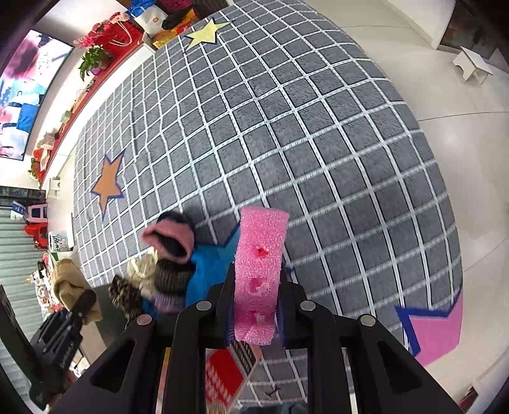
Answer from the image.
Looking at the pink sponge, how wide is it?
0.8 inches.
